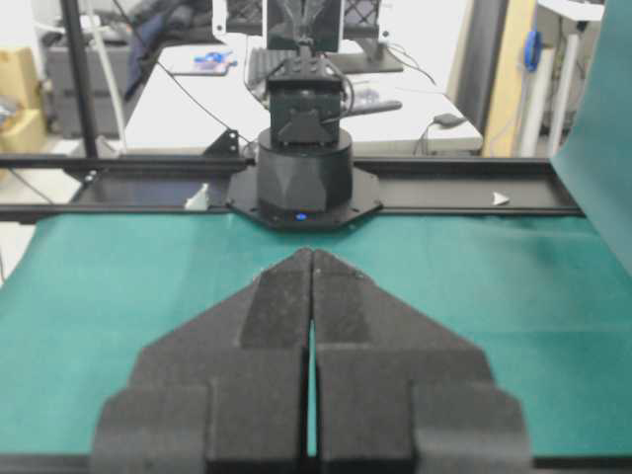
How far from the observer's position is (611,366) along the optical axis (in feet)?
1.892

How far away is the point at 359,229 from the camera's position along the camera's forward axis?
2.603 ft

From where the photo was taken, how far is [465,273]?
0.710 metres

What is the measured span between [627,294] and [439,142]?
511 mm

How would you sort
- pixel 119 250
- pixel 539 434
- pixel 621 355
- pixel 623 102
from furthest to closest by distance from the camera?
pixel 119 250, pixel 623 102, pixel 621 355, pixel 539 434

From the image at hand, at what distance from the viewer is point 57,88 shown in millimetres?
3114

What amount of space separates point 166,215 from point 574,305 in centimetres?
49.0

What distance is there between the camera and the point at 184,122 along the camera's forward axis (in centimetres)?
114.1

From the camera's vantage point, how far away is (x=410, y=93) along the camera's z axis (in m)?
1.324

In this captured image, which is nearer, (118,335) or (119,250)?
(118,335)

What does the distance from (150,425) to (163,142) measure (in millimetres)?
1019

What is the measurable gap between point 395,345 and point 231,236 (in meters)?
0.681

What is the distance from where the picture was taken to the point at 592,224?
744mm

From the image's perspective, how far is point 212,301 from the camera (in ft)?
2.141

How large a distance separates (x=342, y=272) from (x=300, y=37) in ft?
2.091

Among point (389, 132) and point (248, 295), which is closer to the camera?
point (248, 295)

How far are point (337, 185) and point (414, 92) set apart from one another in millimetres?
625

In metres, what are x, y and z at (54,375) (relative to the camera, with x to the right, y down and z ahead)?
(-0.222, 0.112, 0.554)

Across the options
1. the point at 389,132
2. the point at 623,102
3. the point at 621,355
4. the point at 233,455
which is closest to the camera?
the point at 233,455

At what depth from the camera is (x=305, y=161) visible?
75.0 cm

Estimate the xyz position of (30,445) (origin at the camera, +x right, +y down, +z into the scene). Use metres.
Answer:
(-0.214, 0.151, 0.486)

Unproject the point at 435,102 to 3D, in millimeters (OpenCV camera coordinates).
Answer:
(246, -287, 1275)
